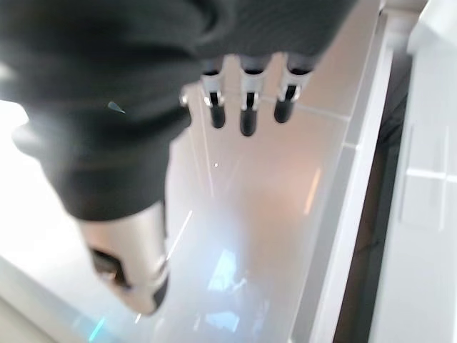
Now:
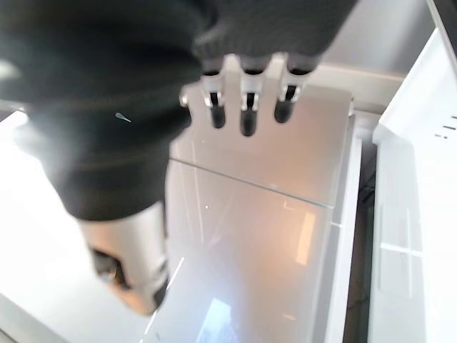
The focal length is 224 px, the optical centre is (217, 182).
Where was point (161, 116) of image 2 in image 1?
on the gripper
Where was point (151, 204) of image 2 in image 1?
on the gripper
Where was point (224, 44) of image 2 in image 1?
on the gripper
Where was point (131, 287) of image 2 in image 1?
on the gripper
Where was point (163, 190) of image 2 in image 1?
on the gripper
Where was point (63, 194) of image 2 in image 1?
on the gripper
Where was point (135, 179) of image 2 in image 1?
on the gripper
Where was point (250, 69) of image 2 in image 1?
on the gripper
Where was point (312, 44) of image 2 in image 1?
on the gripper
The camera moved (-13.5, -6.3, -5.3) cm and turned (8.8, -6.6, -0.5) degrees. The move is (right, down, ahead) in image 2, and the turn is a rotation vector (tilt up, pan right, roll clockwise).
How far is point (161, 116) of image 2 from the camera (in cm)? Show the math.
In image 1: it moves with the camera, so can't triangulate
Depth ≈ 6.1 cm
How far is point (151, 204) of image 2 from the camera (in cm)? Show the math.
In image 1: it moves with the camera, so can't triangulate
Depth ≈ 7.6 cm
